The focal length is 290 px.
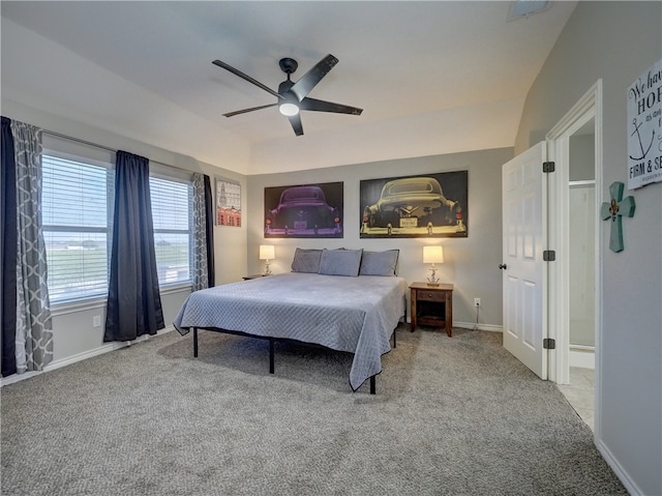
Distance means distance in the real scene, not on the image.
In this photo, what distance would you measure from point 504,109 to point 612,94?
2.24m

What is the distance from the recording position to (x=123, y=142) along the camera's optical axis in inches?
134

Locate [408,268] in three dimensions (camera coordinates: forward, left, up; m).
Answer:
(4.39, -1.17, -0.31)

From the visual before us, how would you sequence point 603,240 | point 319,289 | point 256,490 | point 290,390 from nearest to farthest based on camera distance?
point 256,490
point 603,240
point 290,390
point 319,289

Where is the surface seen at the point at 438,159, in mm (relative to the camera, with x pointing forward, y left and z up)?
(4211, -1563, 1283)

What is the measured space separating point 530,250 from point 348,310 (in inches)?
72.1

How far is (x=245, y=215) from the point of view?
5.47 meters

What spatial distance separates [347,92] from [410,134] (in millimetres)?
1251

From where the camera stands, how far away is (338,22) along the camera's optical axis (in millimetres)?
2217

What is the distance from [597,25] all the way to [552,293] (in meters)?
1.92

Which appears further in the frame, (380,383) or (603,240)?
(380,383)

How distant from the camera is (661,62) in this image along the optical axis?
1.19m

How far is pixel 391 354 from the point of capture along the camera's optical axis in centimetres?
310

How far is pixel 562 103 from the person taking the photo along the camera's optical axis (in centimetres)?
229

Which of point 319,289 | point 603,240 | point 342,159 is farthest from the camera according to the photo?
point 342,159

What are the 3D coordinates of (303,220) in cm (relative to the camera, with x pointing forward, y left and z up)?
(507, 48, 49)

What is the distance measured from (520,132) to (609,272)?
256 cm

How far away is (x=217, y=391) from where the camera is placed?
2.33 metres

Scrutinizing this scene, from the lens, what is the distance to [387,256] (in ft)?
14.0

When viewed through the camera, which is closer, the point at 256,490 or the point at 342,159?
the point at 256,490

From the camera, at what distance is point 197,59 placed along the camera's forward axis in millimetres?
2670

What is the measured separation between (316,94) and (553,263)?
2958 mm

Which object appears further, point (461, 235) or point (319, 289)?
point (461, 235)
